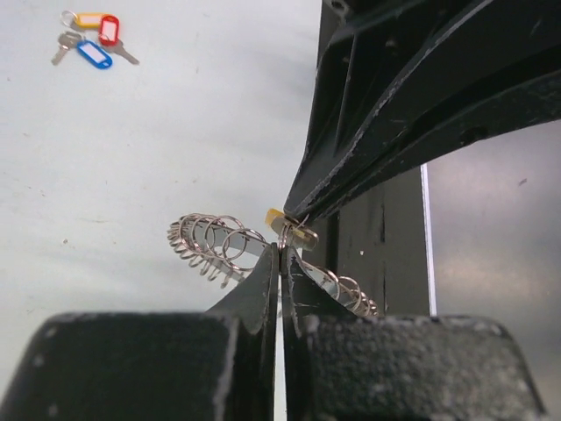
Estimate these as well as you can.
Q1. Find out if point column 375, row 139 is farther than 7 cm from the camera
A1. Yes

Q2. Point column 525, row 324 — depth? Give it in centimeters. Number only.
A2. 43.1

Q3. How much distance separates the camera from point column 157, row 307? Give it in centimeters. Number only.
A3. 34.3

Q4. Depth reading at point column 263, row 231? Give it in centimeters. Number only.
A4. 40.0

